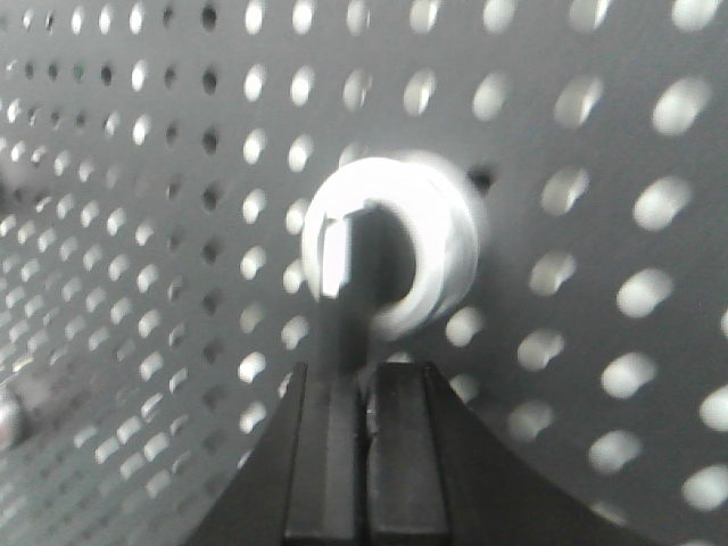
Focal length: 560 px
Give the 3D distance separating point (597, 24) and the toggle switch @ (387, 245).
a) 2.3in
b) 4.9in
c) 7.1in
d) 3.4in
a)

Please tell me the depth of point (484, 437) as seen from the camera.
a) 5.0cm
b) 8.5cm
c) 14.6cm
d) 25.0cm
b)

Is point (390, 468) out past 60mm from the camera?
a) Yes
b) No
a)

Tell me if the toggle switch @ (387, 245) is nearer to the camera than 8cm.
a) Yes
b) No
b)

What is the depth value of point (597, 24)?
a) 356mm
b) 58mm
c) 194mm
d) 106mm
d)

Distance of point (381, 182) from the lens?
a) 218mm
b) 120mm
b)

